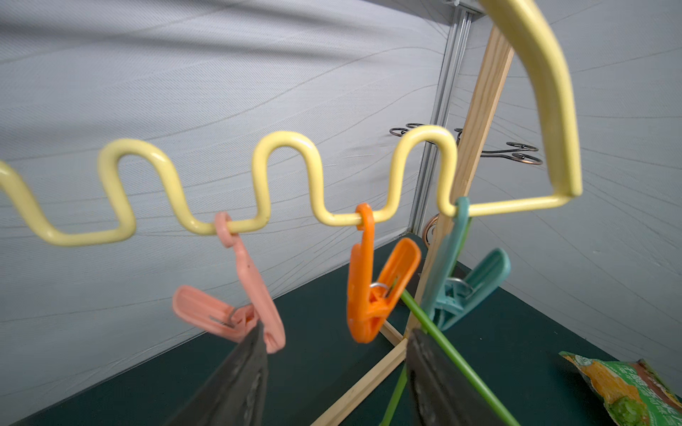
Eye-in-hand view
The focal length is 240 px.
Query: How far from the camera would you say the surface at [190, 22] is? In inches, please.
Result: It's 11.3in away.
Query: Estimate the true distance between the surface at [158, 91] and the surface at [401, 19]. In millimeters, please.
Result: Approximately 440mm.
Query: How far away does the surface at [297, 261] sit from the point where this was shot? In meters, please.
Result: Approximately 0.551m.
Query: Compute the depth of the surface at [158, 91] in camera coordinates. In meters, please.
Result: Depth: 0.294m.
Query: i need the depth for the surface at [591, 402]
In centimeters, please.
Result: It's about 37.9cm away.
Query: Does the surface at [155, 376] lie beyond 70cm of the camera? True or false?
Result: false
